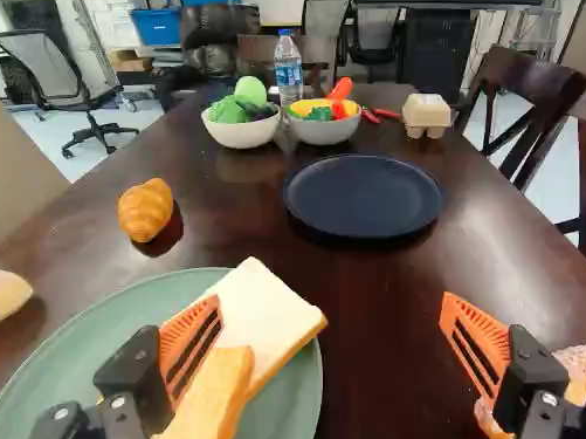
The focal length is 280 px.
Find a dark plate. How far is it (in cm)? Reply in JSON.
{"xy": [364, 198], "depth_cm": 44.3}
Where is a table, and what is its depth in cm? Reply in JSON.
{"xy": [497, 235], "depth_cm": 37.5}
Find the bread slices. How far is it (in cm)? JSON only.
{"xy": [268, 311], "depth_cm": 24.4}
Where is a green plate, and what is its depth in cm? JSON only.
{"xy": [87, 334], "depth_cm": 25.2}
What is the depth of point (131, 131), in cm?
257.5
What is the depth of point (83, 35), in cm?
312.2
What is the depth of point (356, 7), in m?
2.764
